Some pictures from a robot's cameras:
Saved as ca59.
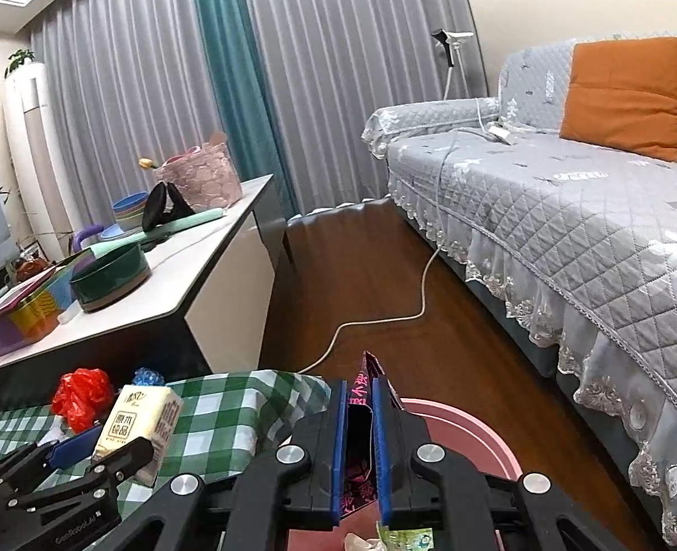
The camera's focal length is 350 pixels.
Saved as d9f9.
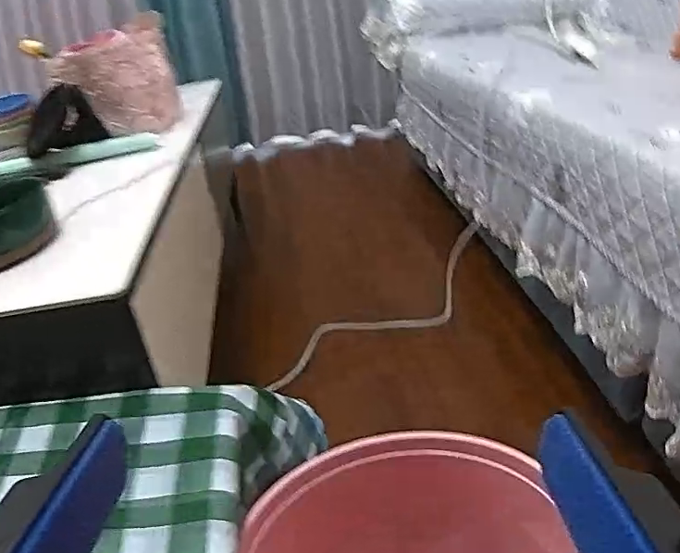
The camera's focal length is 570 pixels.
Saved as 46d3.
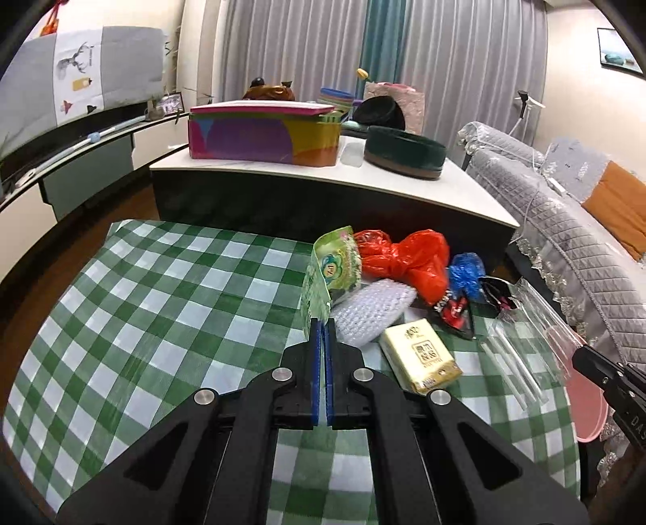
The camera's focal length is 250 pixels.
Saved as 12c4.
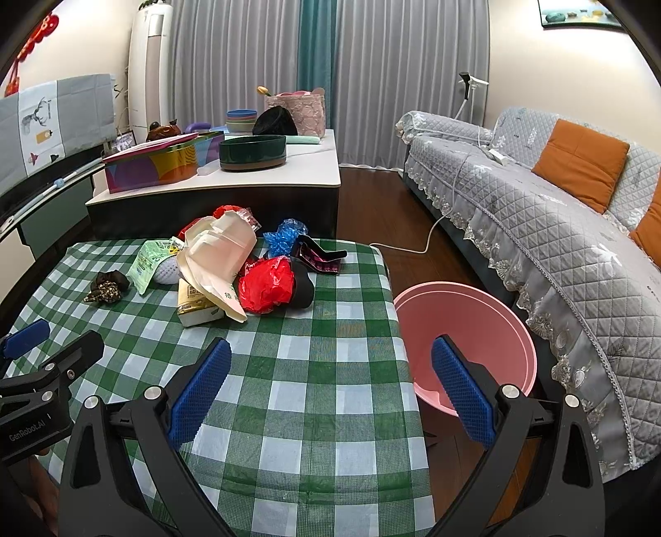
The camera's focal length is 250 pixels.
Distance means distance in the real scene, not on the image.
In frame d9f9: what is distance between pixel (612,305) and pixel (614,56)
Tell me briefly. My estimate is 0.791 meters.
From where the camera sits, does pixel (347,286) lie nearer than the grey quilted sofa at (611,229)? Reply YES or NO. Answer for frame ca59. NO
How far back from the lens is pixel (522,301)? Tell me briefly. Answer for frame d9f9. Depth: 1.068 meters.
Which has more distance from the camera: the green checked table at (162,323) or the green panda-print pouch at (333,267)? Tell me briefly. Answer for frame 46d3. The green checked table is farther.
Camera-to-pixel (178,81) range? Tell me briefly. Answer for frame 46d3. Close to 1.235 meters.
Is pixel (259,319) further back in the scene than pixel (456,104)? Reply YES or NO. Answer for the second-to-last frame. NO
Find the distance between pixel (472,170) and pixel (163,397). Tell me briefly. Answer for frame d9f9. Roughly 0.852 meters in a straight line.
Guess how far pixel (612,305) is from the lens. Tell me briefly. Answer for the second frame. Somewhere near 0.640 meters.
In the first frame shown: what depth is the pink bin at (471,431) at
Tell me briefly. Roughly 0.289 meters from the viewpoint.
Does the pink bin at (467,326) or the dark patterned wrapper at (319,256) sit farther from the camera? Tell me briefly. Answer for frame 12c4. The pink bin, it's more distant.
